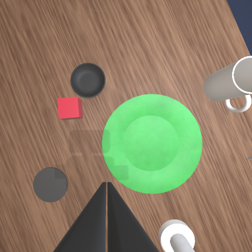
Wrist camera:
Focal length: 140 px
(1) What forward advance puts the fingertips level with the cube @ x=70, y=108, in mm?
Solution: It's 217mm.
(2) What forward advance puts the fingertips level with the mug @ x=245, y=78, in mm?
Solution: It's 219mm.
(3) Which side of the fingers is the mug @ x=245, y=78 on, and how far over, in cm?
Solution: About 33.9cm to the right, I think.
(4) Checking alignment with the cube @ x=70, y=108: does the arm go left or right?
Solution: Left!
